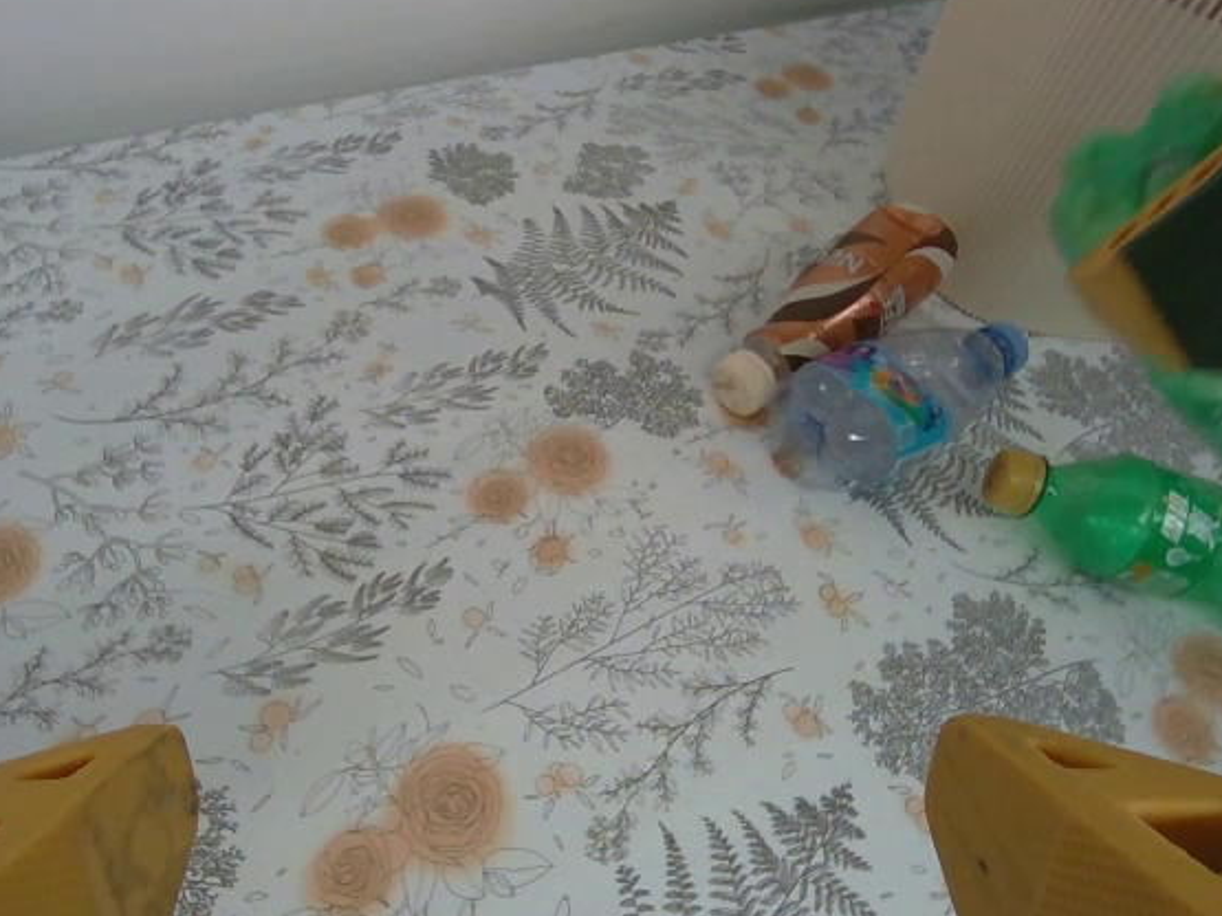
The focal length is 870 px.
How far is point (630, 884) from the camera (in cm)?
32.6
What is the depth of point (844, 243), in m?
0.479
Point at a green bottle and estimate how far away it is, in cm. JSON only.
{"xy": [1152, 529], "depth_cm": 39.3}
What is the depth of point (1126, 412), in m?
0.507
